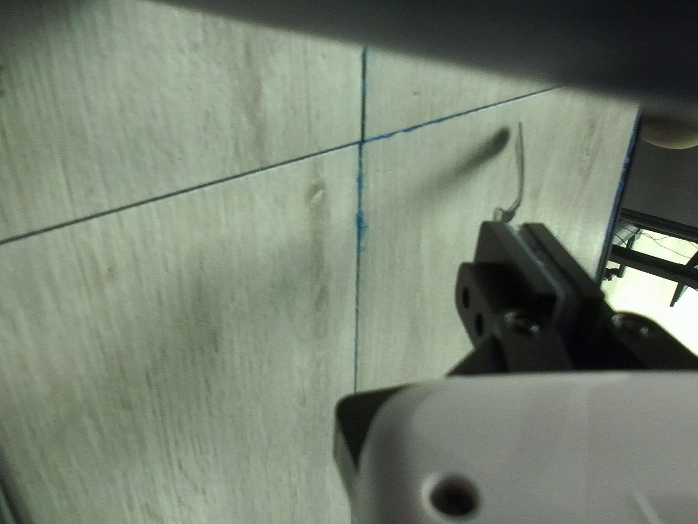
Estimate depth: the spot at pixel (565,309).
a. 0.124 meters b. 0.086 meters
a. 0.124 meters

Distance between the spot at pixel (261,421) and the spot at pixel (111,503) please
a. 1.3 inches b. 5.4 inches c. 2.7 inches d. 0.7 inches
c. 2.7 inches

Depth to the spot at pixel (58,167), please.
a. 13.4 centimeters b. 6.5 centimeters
a. 13.4 centimeters

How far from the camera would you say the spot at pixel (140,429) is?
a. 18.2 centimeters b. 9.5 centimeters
a. 18.2 centimeters

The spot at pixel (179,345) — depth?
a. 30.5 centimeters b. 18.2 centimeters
b. 18.2 centimeters

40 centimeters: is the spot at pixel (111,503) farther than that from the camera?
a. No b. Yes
a. No

